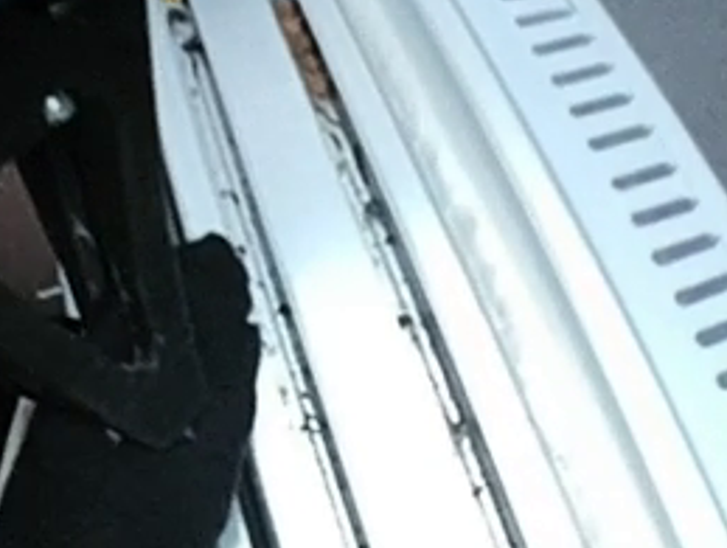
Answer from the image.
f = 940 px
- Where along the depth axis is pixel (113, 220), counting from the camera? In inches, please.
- Its depth is about 6.0 inches.
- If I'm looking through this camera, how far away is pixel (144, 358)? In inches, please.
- 6.3 inches from the camera.
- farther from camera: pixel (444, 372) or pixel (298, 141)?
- That's pixel (298, 141).
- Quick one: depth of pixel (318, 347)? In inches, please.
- Its depth is about 8.2 inches.
